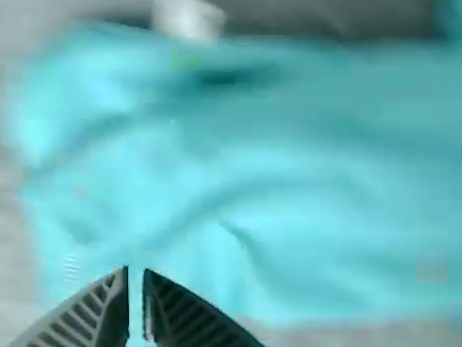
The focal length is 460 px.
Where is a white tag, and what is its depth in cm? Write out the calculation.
Location: (184, 16)
Opposite edges: (153, 8), (223, 26)
Apparent size = sqrt((223 - 153)**2 + (26 - 8)**2) = 72 px
True size ~ 2.7 cm
Depth = focal length * true size / apparent size = 460 * 2.7 / 72 = 17.2 cm
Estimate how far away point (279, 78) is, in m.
0.18
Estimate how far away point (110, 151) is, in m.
0.19
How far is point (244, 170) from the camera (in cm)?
19.4
